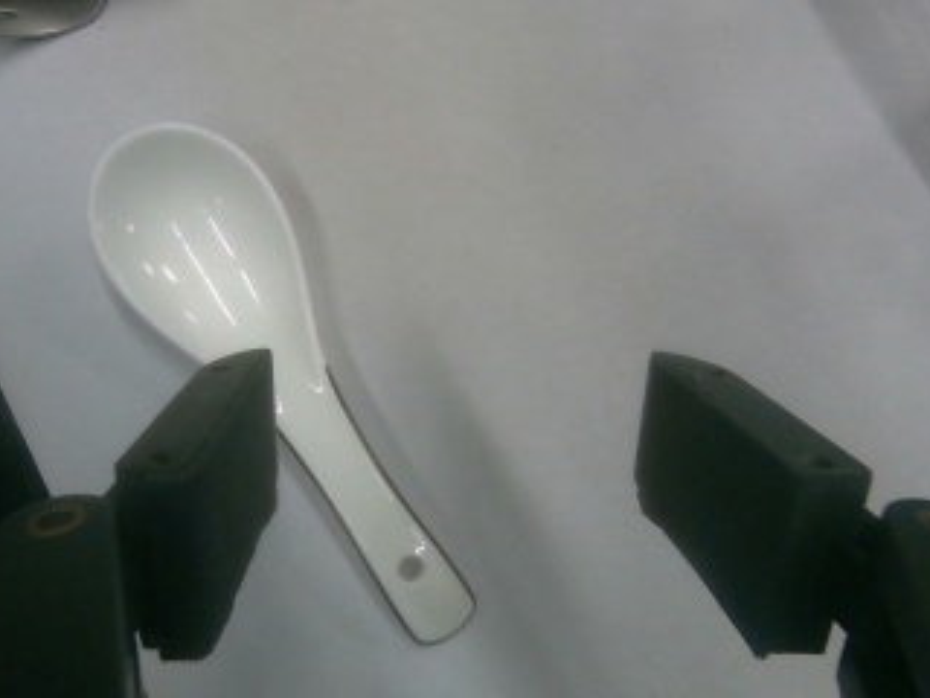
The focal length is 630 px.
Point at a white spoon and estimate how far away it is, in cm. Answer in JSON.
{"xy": [193, 237], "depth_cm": 14.6}
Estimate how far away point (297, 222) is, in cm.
16.2
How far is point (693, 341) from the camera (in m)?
0.163
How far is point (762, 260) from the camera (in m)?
0.167
